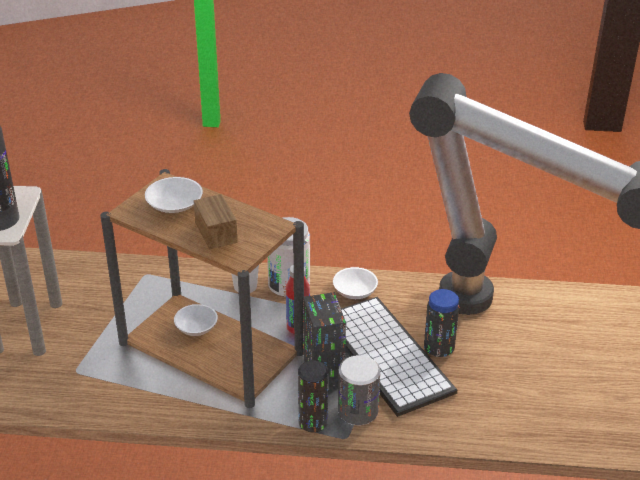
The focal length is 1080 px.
How far back from the lens is the bowl @ <173, 194>?
A: 198 centimetres
B: 296 centimetres
A
Estimate how far from the lens the can @ <313, 396> is.
A: 188 centimetres
B: 131 centimetres
A
The block @ <215, 221> is how far from pixel <337, 404>?
A: 23 centimetres
B: 43 centimetres
C: 12 centimetres
D: 79 centimetres
B
distance camera the keyboard @ <395, 357>
A: 207 centimetres
B: 146 centimetres
C: 72 centimetres
D: 103 centimetres
A
Quick sanity check: pixel <452, 161> more than 95 centimetres out from the camera?
A: No
B: Yes
B
Say the depth of pixel <358, 399>.
A: 191 centimetres
B: 103 centimetres
C: 56 centimetres
A
